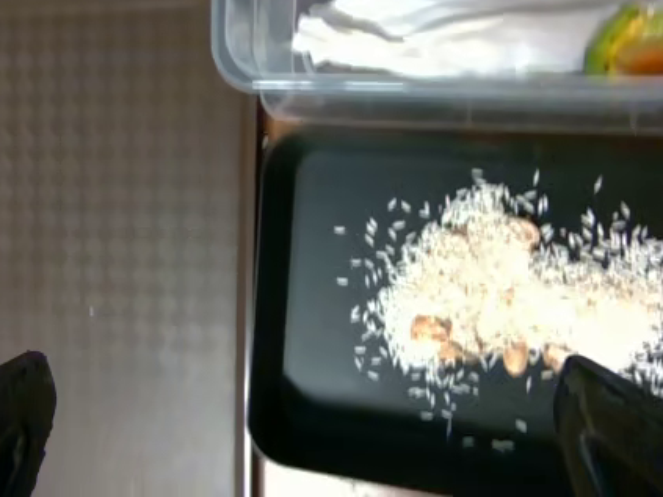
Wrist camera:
Q1. Along the approach vector, what's the offset from the TCP to the black tray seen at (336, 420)? Use cm. No need to be exact.
A1. about 16 cm

Q2. For alignment with the black tray, would you move the gripper left or right?
A2. right

